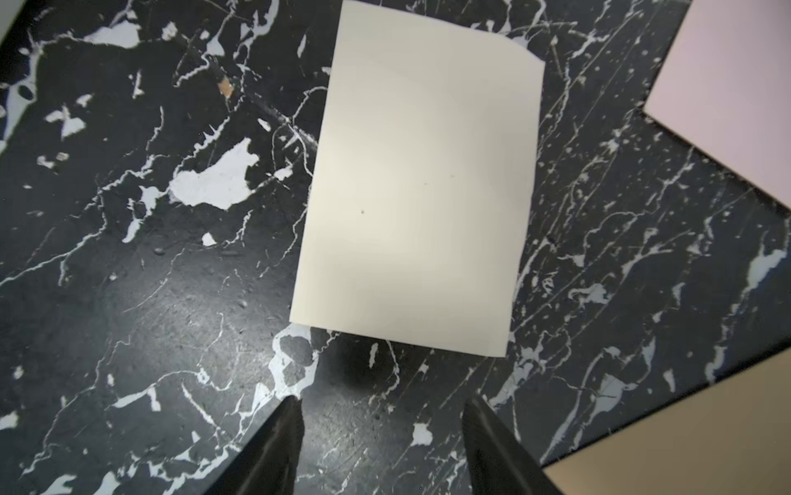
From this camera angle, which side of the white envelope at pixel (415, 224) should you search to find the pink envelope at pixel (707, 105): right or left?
right
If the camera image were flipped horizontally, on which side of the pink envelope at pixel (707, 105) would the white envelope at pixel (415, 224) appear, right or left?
right
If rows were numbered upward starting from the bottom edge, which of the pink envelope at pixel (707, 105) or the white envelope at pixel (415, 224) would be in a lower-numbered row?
the white envelope
